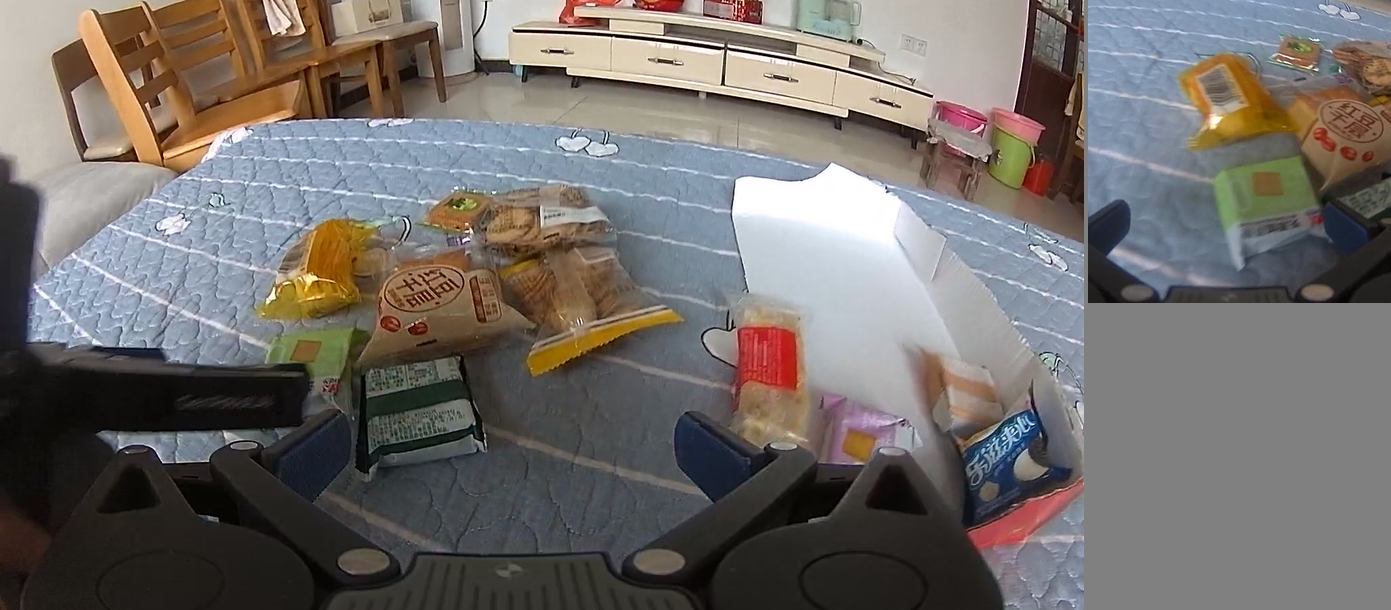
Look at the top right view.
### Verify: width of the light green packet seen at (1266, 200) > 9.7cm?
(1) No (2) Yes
1

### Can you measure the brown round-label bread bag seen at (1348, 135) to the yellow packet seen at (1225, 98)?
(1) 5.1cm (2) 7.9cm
2

